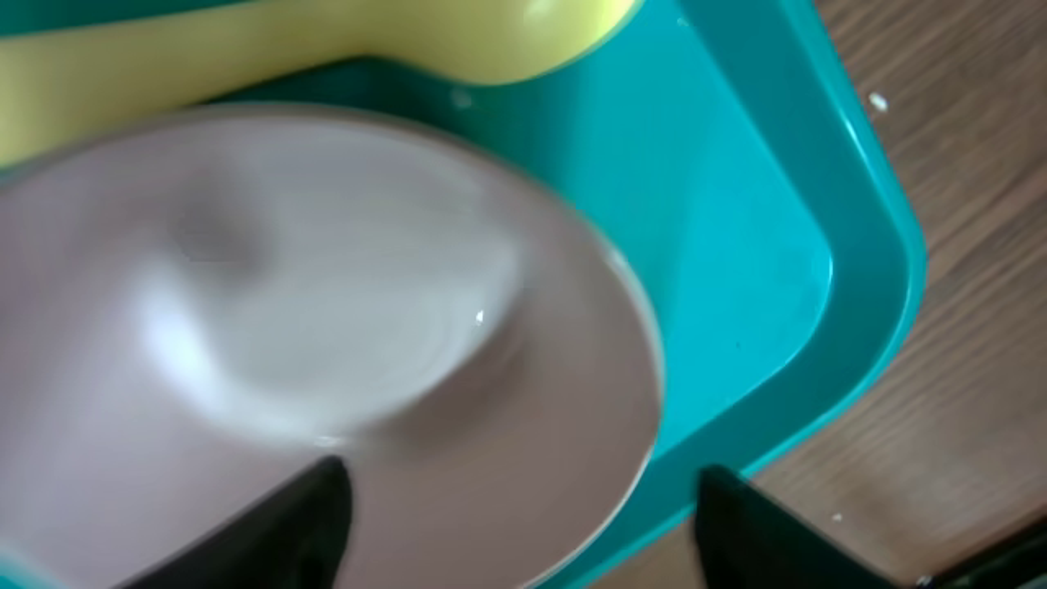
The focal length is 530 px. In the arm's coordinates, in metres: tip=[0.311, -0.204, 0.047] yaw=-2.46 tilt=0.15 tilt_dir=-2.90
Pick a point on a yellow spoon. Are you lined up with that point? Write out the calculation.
Yellow spoon: at (92, 76)
Going straight down, the gripper lands at: (499, 354)
Gap right in the image: about -0.070 m
Gap up in the image: about 0.063 m
Image right, in the arm's axes = (cos(yaw), sin(yaw)) = (cos(-2.46), sin(-2.46)) = (-0.777, -0.630)
Image up, in the arm's axes = (-sin(yaw), cos(yaw)) = (0.630, -0.777)
Move = gap right * image right + gap up * image up = -0.070 * (-0.777, -0.630) + 0.063 * (0.630, -0.777) = (0.094, -0.005) m
Goal = tip + move = (0.311, -0.204) + (0.094, -0.005) = (0.405, -0.209) m
Distance to move = sqrt(0.094^2 + (-0.005)^2) = 0.094 m
Lined up (within 0.02 m)? 0.094 >= 0.02, so no
